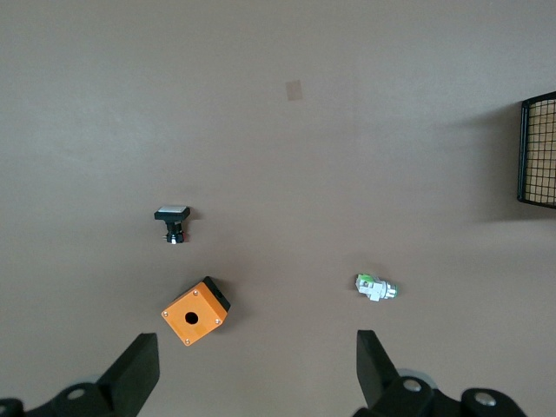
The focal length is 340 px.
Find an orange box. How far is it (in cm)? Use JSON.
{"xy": [197, 312], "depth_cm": 53.3}
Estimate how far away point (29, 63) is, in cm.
55.2
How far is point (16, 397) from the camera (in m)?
0.66
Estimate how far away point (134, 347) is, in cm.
13.4
